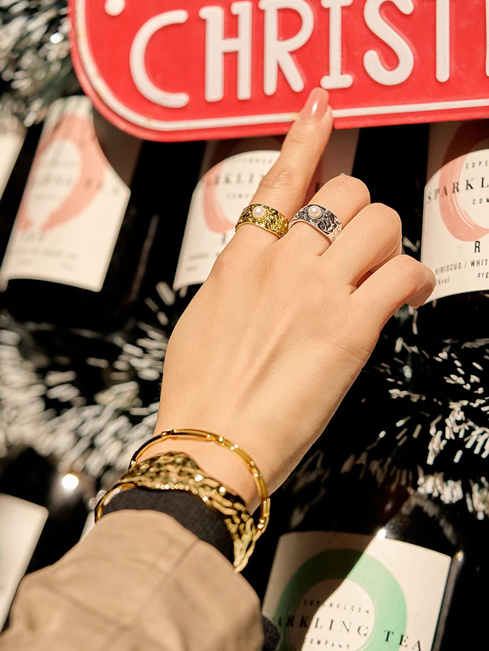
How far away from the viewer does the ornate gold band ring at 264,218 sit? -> approx. 0.466 m
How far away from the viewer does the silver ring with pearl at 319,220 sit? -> approx. 0.448 m
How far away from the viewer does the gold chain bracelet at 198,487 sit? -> approx. 0.395 m
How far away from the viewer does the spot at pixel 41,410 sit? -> approx. 0.619 m
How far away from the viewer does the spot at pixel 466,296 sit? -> approx. 0.460 m
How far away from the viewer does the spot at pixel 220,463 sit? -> approx. 0.403 m
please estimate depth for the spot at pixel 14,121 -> approx. 0.654 m
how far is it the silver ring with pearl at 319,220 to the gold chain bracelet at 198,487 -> approx. 0.129 m
